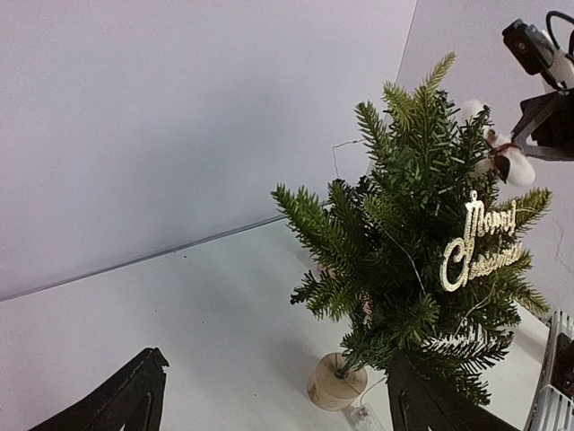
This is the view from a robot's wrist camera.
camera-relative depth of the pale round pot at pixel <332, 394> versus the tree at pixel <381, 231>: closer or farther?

Farther

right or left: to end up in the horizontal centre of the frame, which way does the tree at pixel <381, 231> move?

Left

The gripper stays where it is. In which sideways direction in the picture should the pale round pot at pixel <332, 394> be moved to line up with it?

Left

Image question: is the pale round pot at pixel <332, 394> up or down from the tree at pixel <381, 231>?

Down

